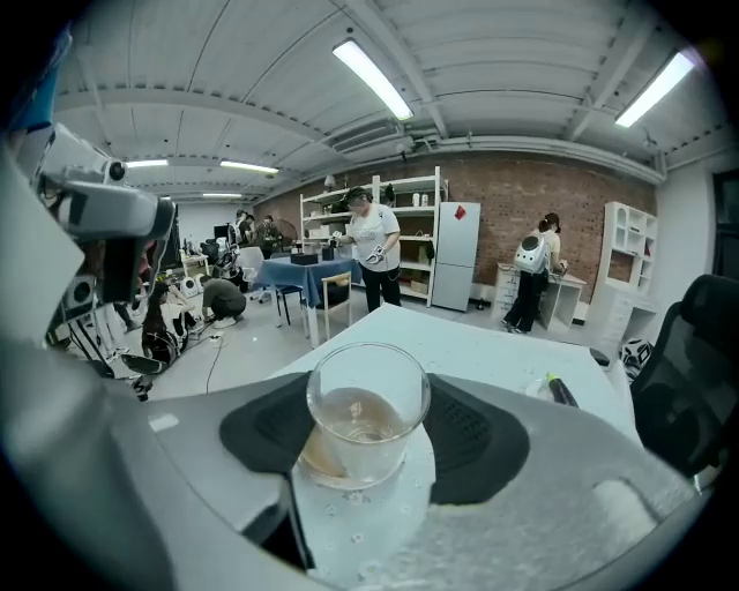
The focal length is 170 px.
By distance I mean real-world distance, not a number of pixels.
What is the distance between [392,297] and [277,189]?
553.1 cm

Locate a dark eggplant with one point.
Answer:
[561, 391]

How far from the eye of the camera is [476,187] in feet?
7.398

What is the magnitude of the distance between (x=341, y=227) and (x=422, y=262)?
1663mm

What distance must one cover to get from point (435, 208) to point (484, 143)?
128.9 cm

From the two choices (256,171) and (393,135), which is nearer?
(393,135)

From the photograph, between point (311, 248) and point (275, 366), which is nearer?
point (275, 366)

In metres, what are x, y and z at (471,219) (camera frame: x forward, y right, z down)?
(1.949, 1.307, -0.872)

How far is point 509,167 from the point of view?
1884mm

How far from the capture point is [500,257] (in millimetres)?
2317

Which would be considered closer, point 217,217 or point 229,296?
point 229,296

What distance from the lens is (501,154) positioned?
6.166 ft

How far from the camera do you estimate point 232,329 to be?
178.3cm

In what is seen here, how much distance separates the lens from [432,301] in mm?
2499

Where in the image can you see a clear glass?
[366,399]

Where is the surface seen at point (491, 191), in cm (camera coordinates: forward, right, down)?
(214.8, 187.8, -149.6)

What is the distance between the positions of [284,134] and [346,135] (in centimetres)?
111.2

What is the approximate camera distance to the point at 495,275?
7.888 feet

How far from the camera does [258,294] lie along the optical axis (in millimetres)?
2728
